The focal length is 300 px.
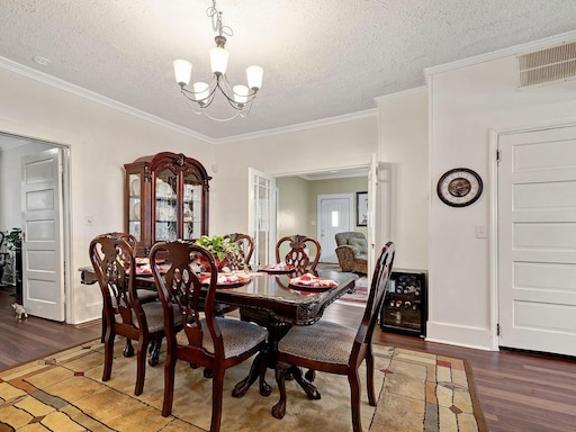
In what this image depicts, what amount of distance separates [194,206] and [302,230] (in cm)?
467

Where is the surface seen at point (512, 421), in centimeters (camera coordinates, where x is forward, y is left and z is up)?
(173, -126, -115)

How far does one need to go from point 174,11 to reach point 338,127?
2.68m

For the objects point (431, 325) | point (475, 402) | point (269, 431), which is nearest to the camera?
point (269, 431)

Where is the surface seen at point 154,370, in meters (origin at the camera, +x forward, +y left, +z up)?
(2.21, 1.00, -1.16)

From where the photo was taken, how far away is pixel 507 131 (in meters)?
2.76

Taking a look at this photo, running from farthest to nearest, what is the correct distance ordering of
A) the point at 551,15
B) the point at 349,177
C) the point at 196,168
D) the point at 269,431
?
the point at 349,177, the point at 196,168, the point at 551,15, the point at 269,431

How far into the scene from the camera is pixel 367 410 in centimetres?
179

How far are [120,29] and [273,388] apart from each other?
2.86 meters

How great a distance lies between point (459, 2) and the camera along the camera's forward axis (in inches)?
84.5

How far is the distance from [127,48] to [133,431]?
281 cm

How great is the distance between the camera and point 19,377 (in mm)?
2057

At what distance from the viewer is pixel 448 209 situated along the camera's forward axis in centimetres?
297

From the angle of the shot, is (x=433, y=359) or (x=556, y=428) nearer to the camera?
(x=556, y=428)

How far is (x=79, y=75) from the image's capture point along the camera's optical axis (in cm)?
304

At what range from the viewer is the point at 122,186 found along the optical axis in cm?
381

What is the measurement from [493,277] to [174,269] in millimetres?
2713

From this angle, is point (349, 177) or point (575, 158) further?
point (349, 177)

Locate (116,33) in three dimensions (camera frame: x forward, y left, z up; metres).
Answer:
(2.35, 1.34, 1.42)

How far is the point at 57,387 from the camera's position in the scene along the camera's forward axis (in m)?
1.94

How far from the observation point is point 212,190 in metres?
5.30

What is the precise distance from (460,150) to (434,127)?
327 mm
